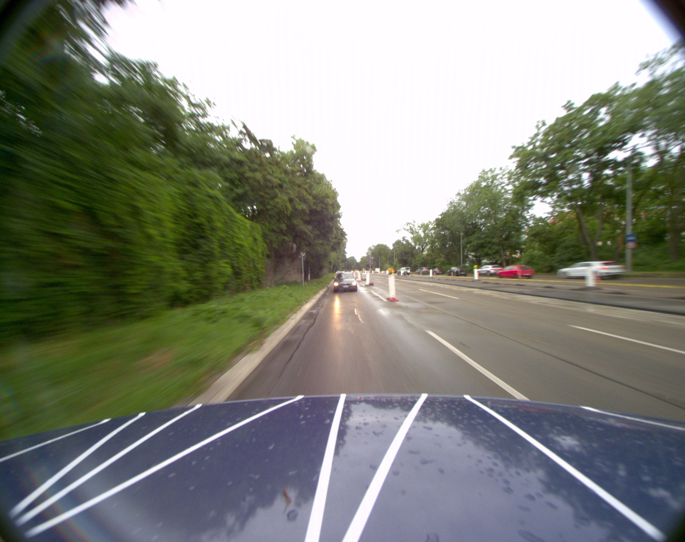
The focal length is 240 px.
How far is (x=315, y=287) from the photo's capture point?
20.8 meters

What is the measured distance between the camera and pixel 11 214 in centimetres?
408

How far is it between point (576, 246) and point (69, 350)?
3815cm

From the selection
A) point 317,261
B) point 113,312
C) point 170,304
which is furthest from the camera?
point 317,261

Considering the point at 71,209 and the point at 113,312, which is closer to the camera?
the point at 71,209

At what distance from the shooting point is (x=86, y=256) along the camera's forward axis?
4921 mm

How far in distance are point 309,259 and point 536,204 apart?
36536 millimetres

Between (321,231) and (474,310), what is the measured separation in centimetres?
1931

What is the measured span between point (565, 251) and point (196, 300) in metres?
35.8

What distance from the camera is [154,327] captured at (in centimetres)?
527

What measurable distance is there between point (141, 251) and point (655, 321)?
13.3m

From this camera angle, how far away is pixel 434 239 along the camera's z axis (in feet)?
217

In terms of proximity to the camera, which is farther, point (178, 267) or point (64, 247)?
point (178, 267)

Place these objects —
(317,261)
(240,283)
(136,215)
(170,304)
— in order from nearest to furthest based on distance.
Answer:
(136,215) → (170,304) → (240,283) → (317,261)

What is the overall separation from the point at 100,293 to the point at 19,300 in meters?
1.21

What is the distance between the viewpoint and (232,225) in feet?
34.4

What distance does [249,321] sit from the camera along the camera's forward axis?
637 cm

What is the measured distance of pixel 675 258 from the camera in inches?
744

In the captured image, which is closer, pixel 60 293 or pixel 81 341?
pixel 60 293

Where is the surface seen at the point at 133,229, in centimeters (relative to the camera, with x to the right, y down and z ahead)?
(-509, -107, 581)

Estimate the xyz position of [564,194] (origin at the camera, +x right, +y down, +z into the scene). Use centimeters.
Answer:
(2536, -905, 2761)

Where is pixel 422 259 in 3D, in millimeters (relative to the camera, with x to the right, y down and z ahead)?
(22920, -4165, 69732)

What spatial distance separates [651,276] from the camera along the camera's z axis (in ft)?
60.2
